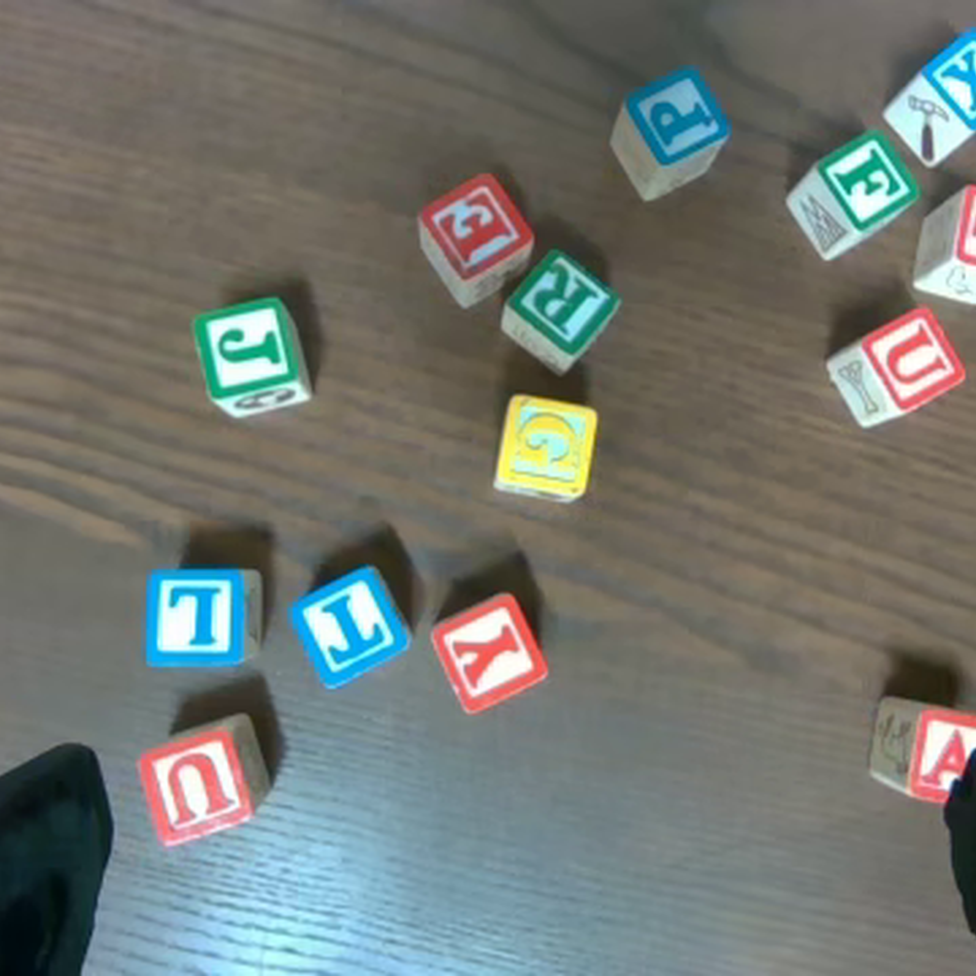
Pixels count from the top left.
- Rotating the picture 90 degrees counterclockwise, which would sit farther right, the cube at [969, 85] or the red-lettered block at [489, 649]?
(1) the cube
(2) the red-lettered block
- 2
- If this image were projected onto a thin screen and watched from in front of the screen, would the red-lettered block at [489, 649] appear to the left or right of the cube at [969, 85]?
(1) right
(2) left
- 2
- If the photo is rotated 180 degrees, on which side of the cube at [969, 85] does the red-lettered block at [489, 649] appear, right or left?
(1) right
(2) left
- 1
